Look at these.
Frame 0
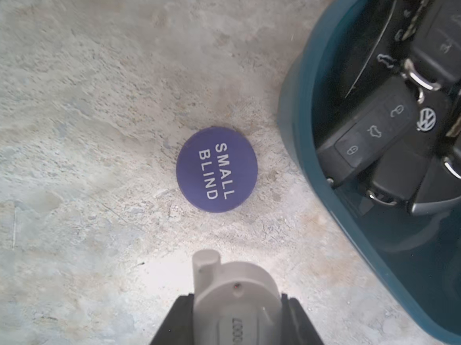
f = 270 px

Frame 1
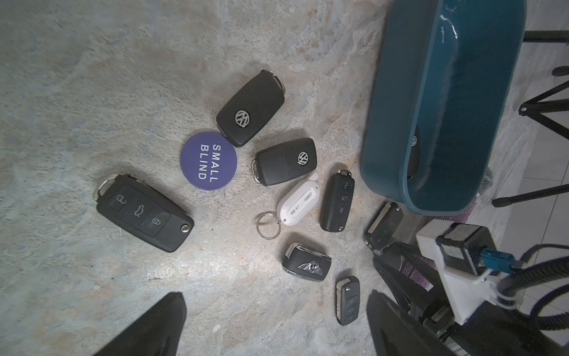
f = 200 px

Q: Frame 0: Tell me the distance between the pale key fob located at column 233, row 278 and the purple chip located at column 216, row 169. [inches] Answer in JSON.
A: {"result_in": 3.0}
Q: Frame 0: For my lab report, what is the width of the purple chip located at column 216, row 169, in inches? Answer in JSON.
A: {"result_in": 1.8}
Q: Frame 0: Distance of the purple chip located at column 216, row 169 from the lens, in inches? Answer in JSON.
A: {"result_in": 5.9}
